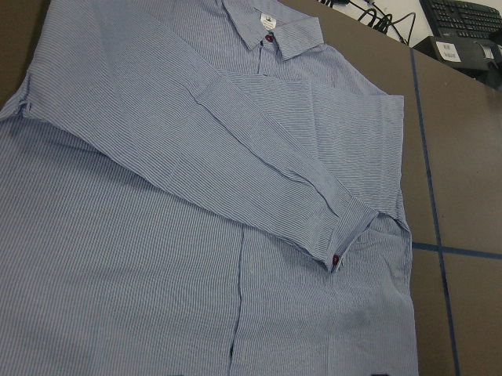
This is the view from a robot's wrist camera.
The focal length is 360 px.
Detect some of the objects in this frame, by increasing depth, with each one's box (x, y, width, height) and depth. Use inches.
1. blue striped shirt: [0, 0, 417, 375], 15.9 in
2. black cable: [373, 14, 19, 20], 30.4 in
3. black electronic device: [413, 36, 80, 42], 35.9 in
4. black keyboard: [420, 0, 82, 40], 39.8 in

